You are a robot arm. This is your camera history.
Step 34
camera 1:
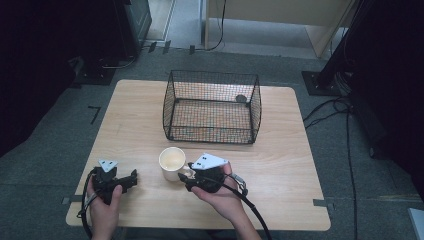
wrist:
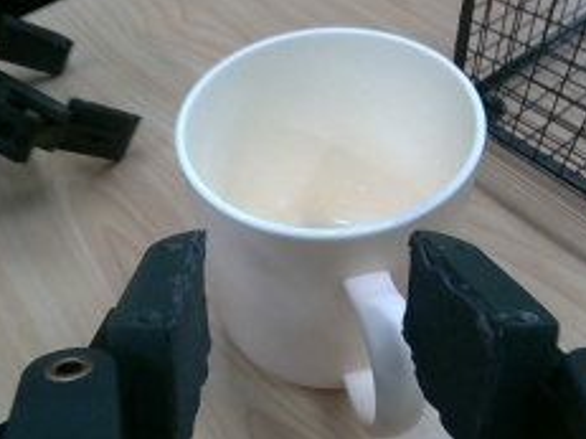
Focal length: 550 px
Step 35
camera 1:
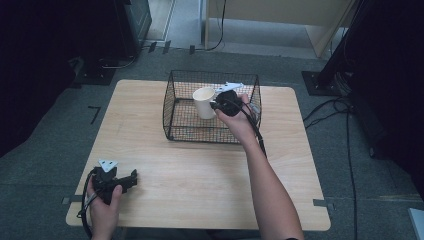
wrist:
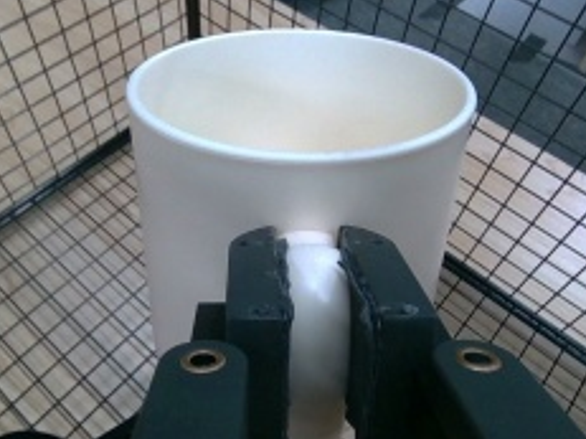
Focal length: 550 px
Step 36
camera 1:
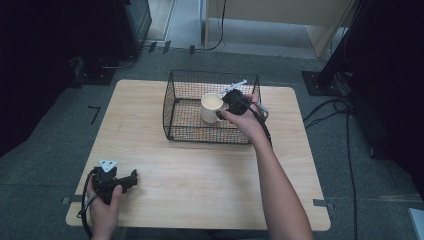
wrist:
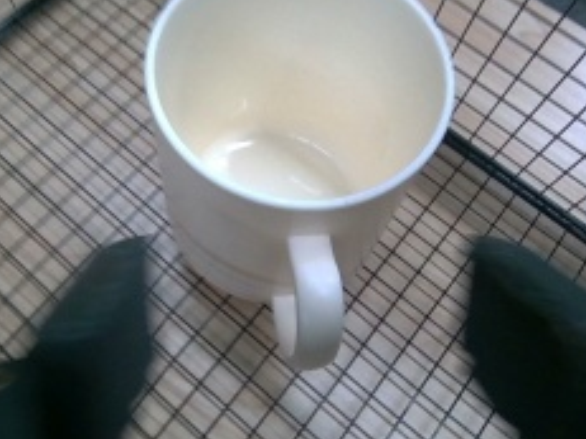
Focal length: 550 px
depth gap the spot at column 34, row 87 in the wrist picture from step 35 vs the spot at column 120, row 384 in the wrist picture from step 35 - 3.7 in.
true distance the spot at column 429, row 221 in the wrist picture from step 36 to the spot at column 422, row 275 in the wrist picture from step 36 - 1.0 in.
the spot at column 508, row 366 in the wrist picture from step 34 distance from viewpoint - 2.8 in.
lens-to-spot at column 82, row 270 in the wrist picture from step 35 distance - 9.6 in.
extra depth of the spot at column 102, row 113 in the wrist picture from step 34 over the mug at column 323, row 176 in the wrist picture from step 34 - 1.8 in.
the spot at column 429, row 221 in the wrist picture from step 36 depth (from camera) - 9.4 in.
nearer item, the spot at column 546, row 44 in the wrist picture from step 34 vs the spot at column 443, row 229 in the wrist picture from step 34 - The spot at column 443, row 229 in the wrist picture from step 34.
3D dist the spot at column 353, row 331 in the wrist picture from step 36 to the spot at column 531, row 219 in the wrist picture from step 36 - 3.8 in.
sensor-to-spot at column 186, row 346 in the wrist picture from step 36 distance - 8.1 in.
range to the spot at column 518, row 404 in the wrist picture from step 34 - 2.9 in.
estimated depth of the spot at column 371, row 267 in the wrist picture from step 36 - 9.0 in.
